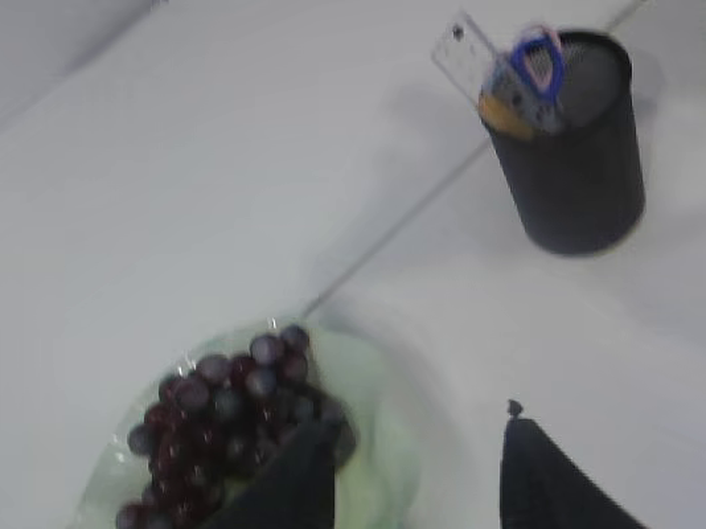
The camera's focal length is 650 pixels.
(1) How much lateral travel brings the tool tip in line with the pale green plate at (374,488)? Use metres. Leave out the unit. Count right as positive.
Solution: -0.02
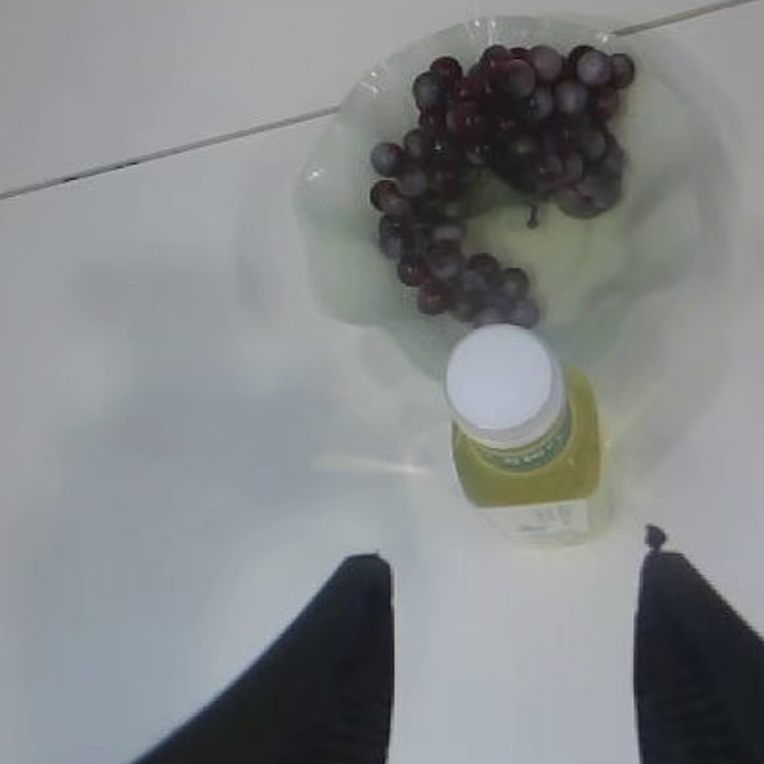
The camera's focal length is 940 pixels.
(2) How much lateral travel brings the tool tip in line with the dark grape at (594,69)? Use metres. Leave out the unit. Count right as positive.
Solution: +0.05
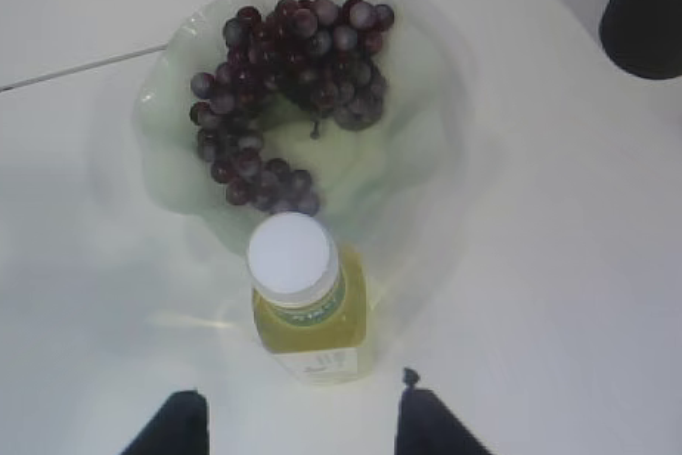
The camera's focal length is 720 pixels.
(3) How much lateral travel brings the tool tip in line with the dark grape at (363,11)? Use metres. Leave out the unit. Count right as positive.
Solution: +0.05
